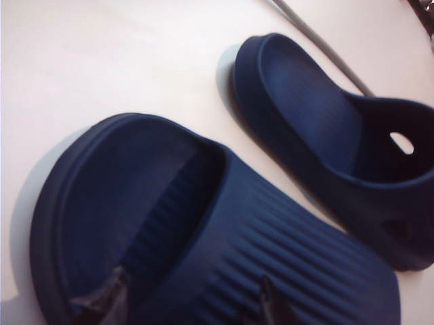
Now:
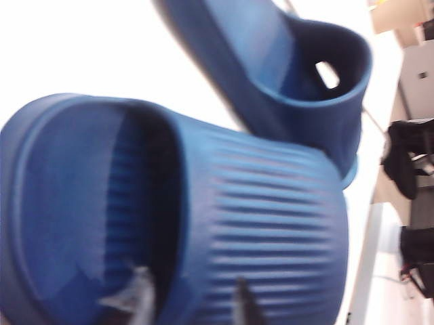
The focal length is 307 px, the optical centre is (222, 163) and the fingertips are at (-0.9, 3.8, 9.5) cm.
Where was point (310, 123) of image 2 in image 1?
[391, 202]
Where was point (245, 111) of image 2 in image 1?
[322, 192]
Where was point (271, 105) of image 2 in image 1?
[348, 188]
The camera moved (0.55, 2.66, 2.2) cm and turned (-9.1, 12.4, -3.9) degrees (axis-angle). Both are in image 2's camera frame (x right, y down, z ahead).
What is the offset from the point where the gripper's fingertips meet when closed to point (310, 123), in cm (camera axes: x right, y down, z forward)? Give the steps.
In image 1: (391, 202)
Lens distortion: small
Without the rotation = (391, 202) rotated by (9.1, -12.4, 3.9) degrees = (310, 160)
Disparity in y = 160 - 123 = 37 px
Pixels from centre = 160 - 163 = -3 px
Depth = (focal length * move down - pixels from centre * move ahead) / disparity = (307 * 2.66 - (-3) * 2.2) / 37 = (816.62 - (-6.6)) / 37 = 823.22 / 37 = 22.2 cm
Right of the camera = (x - centre x) * depth / focal length = (310 - 222) * 22.2 / 307 = 6.4 cm
Down from the camera = (y - centre y) * depth / focal length = (123 - 163) * 22.2 / 307 = -2.9 cm
Offset = (right, down, depth) - fingertips = (6.4, -2.9, 22.2) - (-0.9, 3.8, 9.5) = (7.3, -6.7, 12.7) cm
Between the fingers? no
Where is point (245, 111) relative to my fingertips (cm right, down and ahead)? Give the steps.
In image 1: (322, 192)
Lens distortion: small
Without the rotation = (322, 192) rotated by (9.1, -12.4, 3.9) degrees = (252, 147)
Disparity in y = 147 - 111 = 36 px
Pixels from centre = 147 - 163 = -16 px
Depth = (focal length * move down - pixels from centre * move ahead) / disparity = (307 * 2.66 - (-16) * 2.2) / 36 = (816.62 - (-35.2)) / 36 = 851.82 / 36 = 23.7 cm
Right of the camera = (x - centre x) * depth / focal length = (245 - 222) * 23.7 / 307 = 1.8 cm
Down from the camera = (y - centre y) * depth / focal length = (111 - 163) * 23.7 / 307 = -4.0 cm
Offset = (right, down, depth) - fingertips = (1.8, -4.0, 23.7) - (-0.9, 3.8, 9.5) = (2.7, -7.8, 14.2) cm
Between the fingers? no
